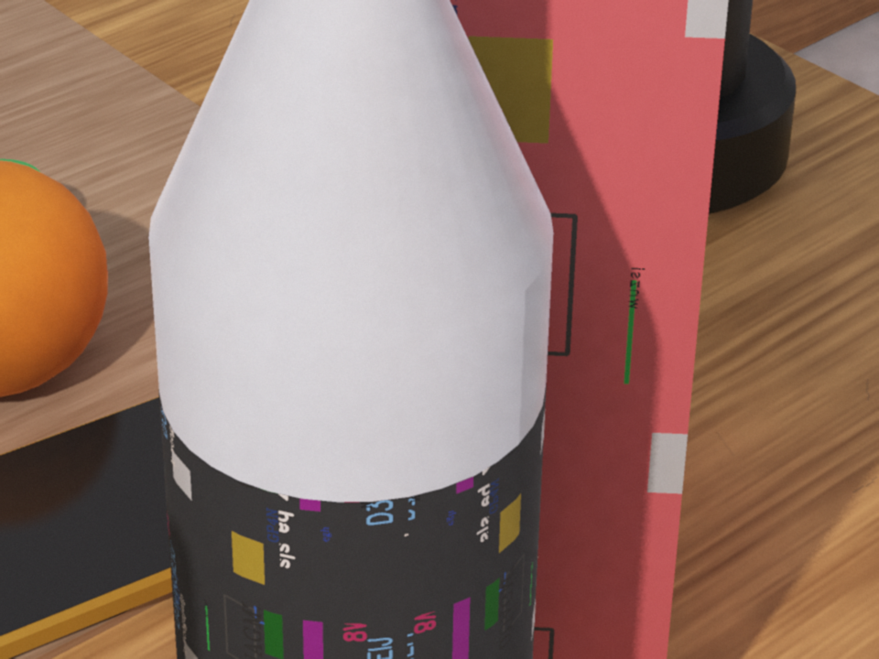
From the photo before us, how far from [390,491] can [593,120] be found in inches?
3.59

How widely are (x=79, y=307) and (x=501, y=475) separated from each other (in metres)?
0.257

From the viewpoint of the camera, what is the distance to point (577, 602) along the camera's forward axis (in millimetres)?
563

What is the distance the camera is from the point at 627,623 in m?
0.566

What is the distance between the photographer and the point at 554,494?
544 millimetres

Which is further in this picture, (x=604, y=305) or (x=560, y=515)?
(x=560, y=515)

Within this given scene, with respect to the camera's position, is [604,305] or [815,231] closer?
[604,305]

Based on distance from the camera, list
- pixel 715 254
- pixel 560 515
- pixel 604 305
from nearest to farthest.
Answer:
1. pixel 604 305
2. pixel 560 515
3. pixel 715 254

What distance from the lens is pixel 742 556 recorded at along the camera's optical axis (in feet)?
2.181

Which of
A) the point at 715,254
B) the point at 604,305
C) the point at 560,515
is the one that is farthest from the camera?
the point at 715,254

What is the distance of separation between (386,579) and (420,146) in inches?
3.46

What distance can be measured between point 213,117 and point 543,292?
70 mm

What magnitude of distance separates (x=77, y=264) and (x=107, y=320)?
60mm

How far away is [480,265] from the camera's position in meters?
0.433

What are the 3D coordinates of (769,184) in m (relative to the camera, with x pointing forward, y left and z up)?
(0.809, -0.110, 0.048)

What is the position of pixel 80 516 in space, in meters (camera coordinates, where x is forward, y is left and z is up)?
(0.658, 0.097, -0.051)

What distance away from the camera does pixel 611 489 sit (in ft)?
1.781

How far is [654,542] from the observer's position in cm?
55.1

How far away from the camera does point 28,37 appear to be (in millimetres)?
889

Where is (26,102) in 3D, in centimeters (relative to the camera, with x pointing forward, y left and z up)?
(85.2, 14.5, 8.0)

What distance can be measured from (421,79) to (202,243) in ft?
0.164

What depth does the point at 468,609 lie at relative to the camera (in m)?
0.474
